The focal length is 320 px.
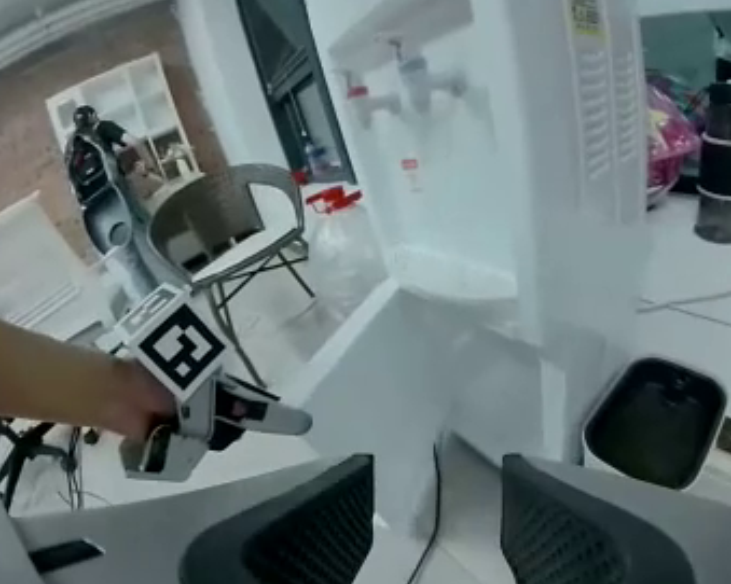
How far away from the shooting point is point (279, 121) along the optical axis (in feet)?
7.25

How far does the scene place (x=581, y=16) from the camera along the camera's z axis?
0.631ft

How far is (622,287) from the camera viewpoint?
363 millimetres

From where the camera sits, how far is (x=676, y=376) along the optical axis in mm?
388

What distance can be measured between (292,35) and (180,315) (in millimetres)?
2299

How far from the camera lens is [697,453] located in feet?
0.94

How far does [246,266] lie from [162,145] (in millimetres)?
2447

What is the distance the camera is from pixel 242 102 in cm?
207.5

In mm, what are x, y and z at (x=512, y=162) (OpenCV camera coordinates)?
(107, -100, 220)

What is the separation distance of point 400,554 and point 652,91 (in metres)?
0.96

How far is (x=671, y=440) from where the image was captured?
33.8cm

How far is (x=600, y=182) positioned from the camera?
267 millimetres

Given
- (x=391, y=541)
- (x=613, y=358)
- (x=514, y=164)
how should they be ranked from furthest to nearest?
(x=391, y=541) > (x=613, y=358) > (x=514, y=164)

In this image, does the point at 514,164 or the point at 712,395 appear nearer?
the point at 514,164

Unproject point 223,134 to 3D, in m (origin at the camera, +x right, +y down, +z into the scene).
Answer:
(-1.250, -1.307, 2.642)

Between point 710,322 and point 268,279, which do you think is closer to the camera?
point 710,322

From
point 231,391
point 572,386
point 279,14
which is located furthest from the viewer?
point 279,14

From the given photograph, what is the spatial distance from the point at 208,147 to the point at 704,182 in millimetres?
3498

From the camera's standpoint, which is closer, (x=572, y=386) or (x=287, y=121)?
(x=572, y=386)

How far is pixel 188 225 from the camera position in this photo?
1243 mm

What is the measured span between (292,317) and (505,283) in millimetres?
1298

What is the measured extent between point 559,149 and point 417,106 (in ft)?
0.44

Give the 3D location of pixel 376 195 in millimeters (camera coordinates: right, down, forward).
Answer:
(12, -139, 462)
